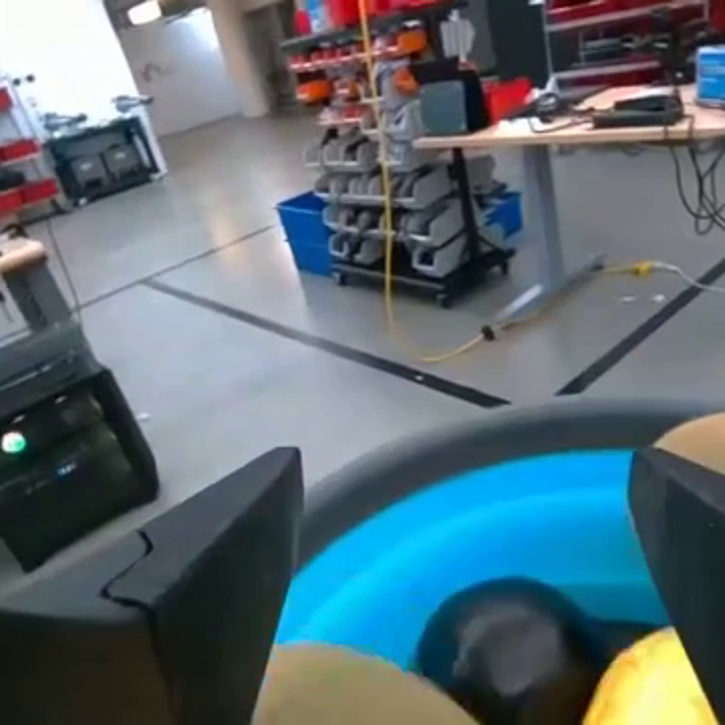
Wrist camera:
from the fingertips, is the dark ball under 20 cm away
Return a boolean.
True
